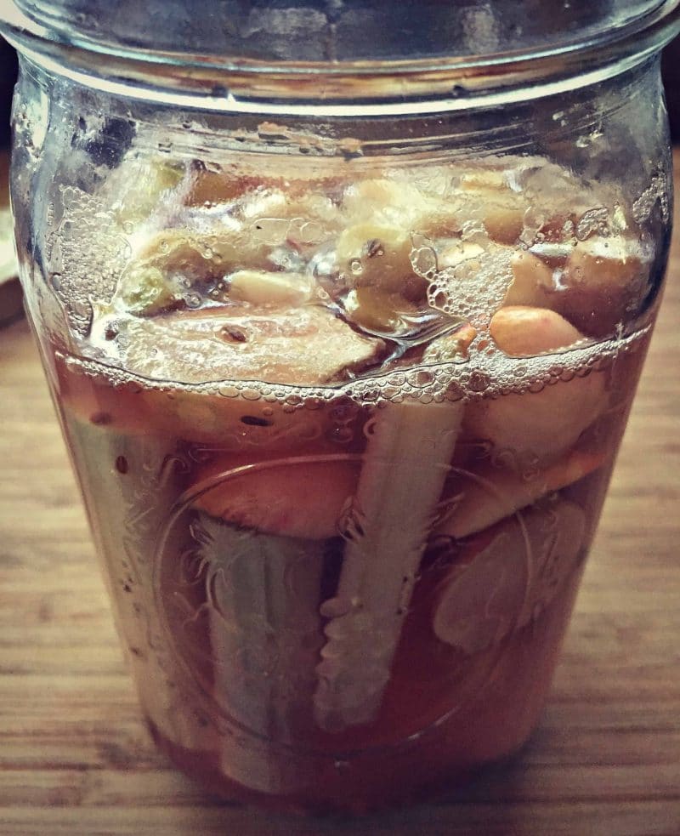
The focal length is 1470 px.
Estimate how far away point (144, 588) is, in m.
0.26
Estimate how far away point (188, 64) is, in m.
0.20
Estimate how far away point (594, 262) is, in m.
0.24
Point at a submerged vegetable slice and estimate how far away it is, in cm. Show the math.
Pixel: (382, 557)
Opposite edges: (331, 730), (421, 404)
Size in the image = √((421 − 331)² + (730 − 404)²) = 338 px
Physical size ≈ 5.5 cm
Distance from the camera = focal length × physical size / size in the image = 1470 × 5.5 / 338 = 23.9 cm
